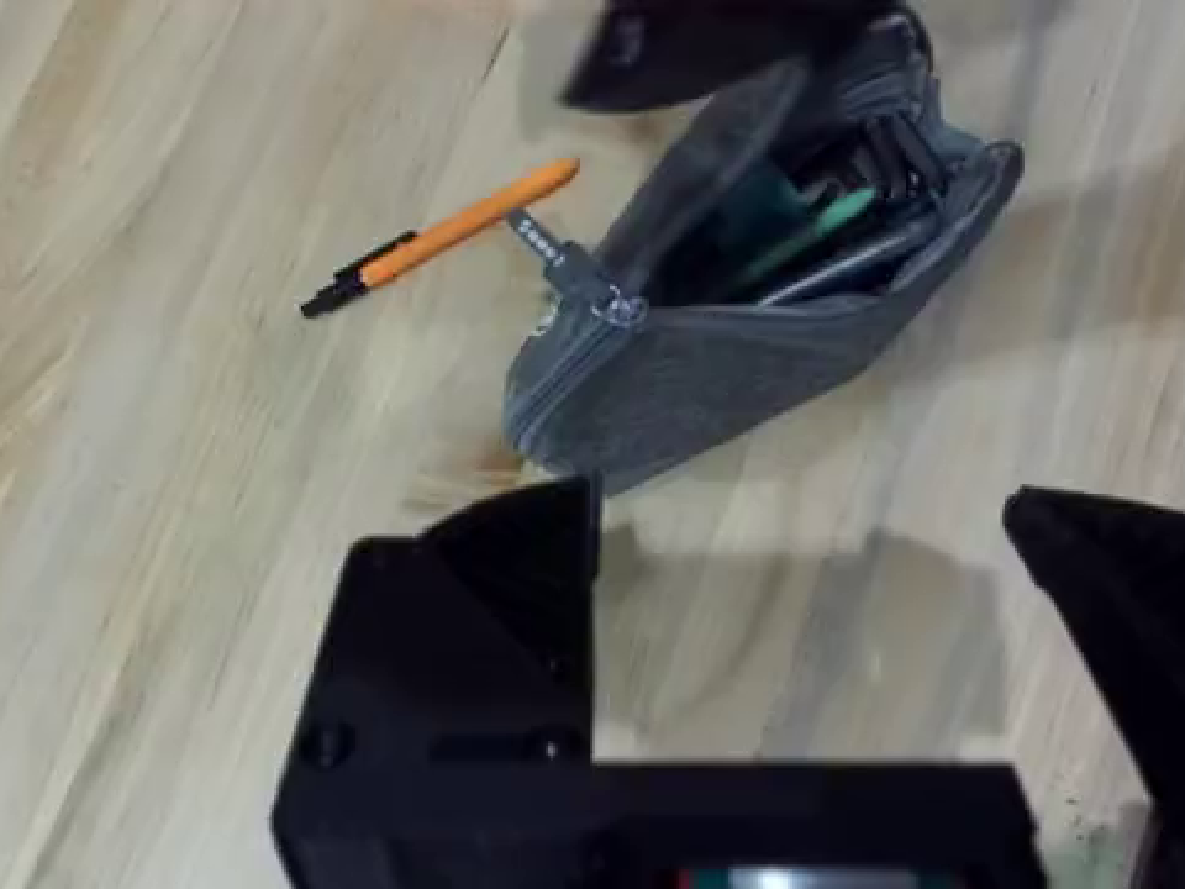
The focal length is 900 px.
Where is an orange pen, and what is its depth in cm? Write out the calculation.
Position in the image: (415, 248)
Edges: (303, 308), (576, 159)
Size in the image = √((576 − 303)² + (308 − 159)²) = 311 px
Actual size ≈ 14.6 cm
Distance = focal length × actual size / size in the image = 900 × 14.6 / 311 = 42.3 cm
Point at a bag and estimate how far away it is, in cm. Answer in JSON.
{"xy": [685, 346], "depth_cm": 33.4}
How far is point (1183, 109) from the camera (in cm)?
40.6
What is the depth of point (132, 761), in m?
0.40
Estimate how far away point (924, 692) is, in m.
0.37
